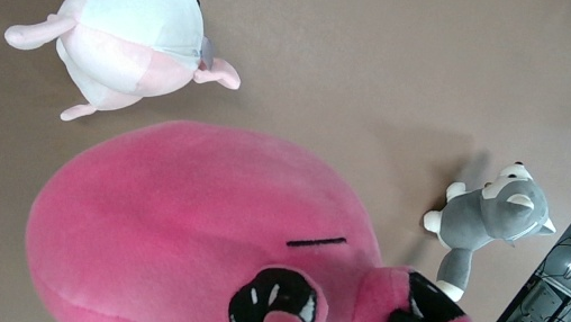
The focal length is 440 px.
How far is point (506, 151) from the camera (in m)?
0.853
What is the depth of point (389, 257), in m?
0.814
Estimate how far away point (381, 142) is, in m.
0.680
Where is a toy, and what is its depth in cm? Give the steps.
Location: (181, 230)
Edges: (26, 240), (380, 260)
Span in the image = √((380 − 26)² + (260 − 240)²) = 355 px
Physical span ≈ 16.2 cm
Distance = focal length × physical span ÷ span in the image = 440 × 16.2 ÷ 355 = 20.1 cm
